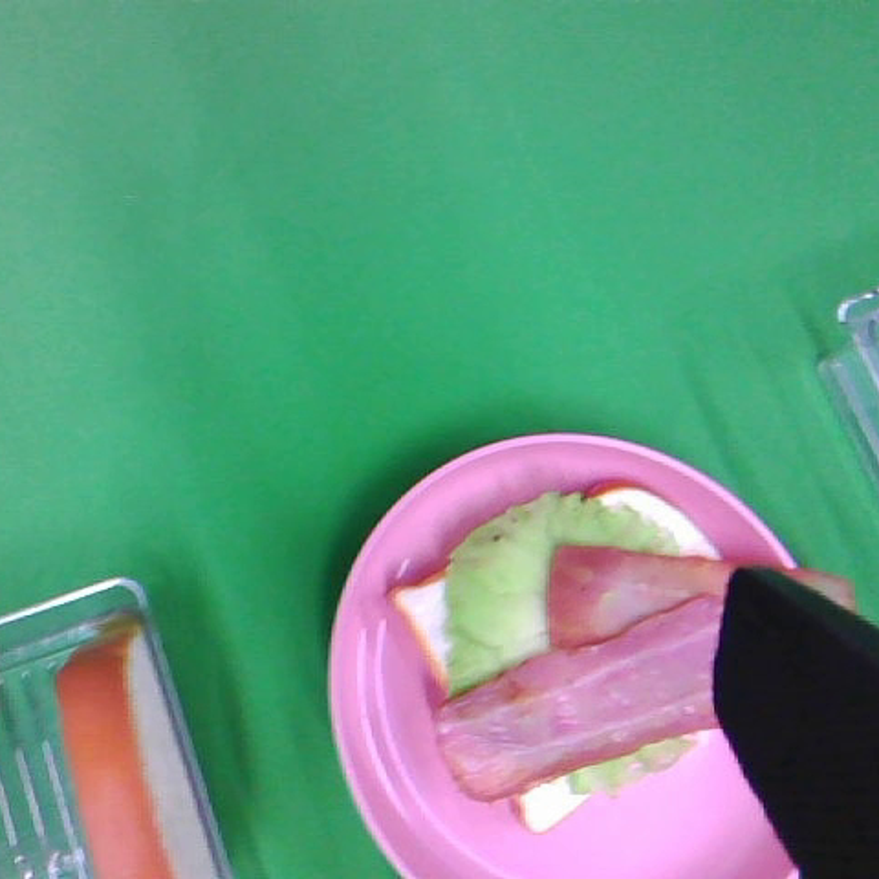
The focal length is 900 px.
**How far sideways must you move the gripper to be aligned with the plate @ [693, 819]? Roughly is fine. Tell me briefly.**
Close to 14 centimetres right.

**How far does the arm still need to advance before the fingertips are even with the plate? Roughly is fine. Tell me briefly.**
Looks like 19 centimetres.

